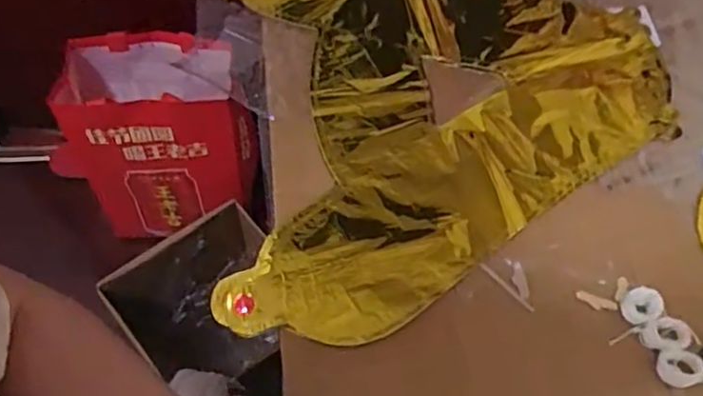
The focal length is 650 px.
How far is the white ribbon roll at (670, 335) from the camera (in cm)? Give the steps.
Opposite edges: (638, 335), (693, 332)
Physical size: about 3.6 cm
Apparent size = sqrt((693 - 638)^2 + (335 - 332)^2) = 55 px
Depth = focal length * physical size / apparent size = 650 * 3.6 / 55 = 42.5 cm
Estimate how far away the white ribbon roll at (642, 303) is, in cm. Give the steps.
Opposite edges: (619, 305), (665, 305)
Physical size: about 3.1 cm
Apparent size = 665 - 619 = 46 px
Depth = focal length * physical size / apparent size = 650 * 3.1 / 46 = 43.8 cm
